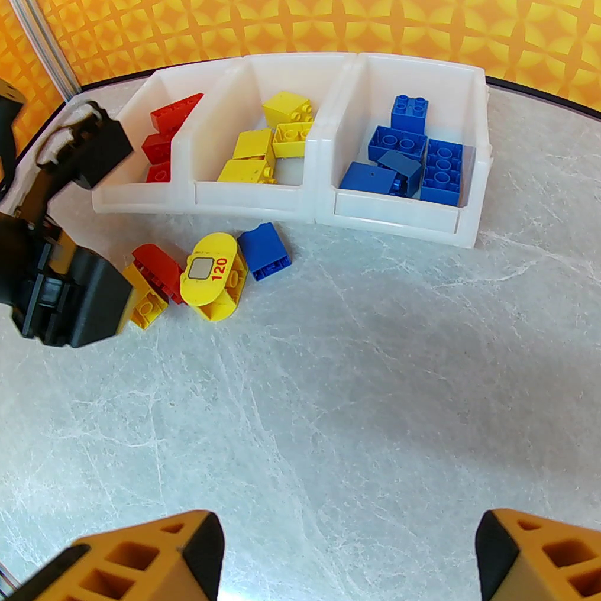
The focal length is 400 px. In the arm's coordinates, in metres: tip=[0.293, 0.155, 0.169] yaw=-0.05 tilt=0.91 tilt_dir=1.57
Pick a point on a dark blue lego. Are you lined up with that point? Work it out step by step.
Dark blue lego: pixel (261, 246)
Spot straight below the gripper: (358, 505)
Error right in the image ≈ -0.073 m
Error up in the image ≈ 0.190 m
Image right, in the arm's axes = (cos(yaw), sin(yaw)) = (cos(-0.05), sin(-0.05)) = (0.999, -0.050)
Image up, in the arm's axes = (-sin(yaw), cos(yaw)) = (0.050, 0.999)
Move = error right * image right + error up * image up = -0.073 * (0.999, -0.050) + 0.190 * (0.050, 0.999) = (-0.063, 0.193) m
Goal = tip + move = (0.293, 0.155) + (-0.063, 0.193) = (0.230, 0.348) m
Distance to move = sqrt((-0.063)^2 + 0.193^2) = 0.203 m
Lined up (within 0.02 m)? 0.203 >= 0.02, so no
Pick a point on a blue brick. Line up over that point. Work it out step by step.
Blue brick: pixel (387, 139)
Spot straight below the gripper: (358, 505)
Error right in the image ≈ 0.034 m
Error up in the image ≈ 0.295 m
Image right, in the arm's axes = (cos(yaw), sin(yaw)) = (cos(-0.05), sin(-0.05)) = (0.999, -0.050)
Image up, in the arm's axes = (-sin(yaw), cos(yaw)) = (0.050, 0.999)
Move = error right * image right + error up * image up = 0.034 * (0.999, -0.050) + 0.295 * (0.050, 0.999) = (0.049, 0.293) m
Goal = tip + move = (0.293, 0.155) + (0.049, 0.293) = (0.342, 0.448) m
Distance to move = sqrt(0.049^2 + 0.293^2) = 0.297 m
Already lined up (within 0.02 m)? 0.297 >= 0.02, so no
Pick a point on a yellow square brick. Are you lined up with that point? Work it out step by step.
Yellow square brick: pixel (287, 107)
Spot straight below the gripper: (358, 505)
Error right in the image ≈ -0.060 m
Error up in the image ≈ 0.346 m
Image right, in the arm's axes = (cos(yaw), sin(yaw)) = (cos(-0.05), sin(-0.05)) = (0.999, -0.050)
Image up, in the arm's axes = (-sin(yaw), cos(yaw)) = (0.050, 0.999)
Move = error right * image right + error up * image up = -0.060 * (0.999, -0.050) + 0.346 * (0.050, 0.999) = (-0.043, 0.349) m
Goal = tip + move = (0.293, 0.155) + (-0.043, 0.349) = (0.250, 0.504) m
Distance to move = sqrt((-0.043)^2 + 0.349^2) = 0.352 m
Lined up (within 0.02 m)? 0.352 >= 0.02, so no
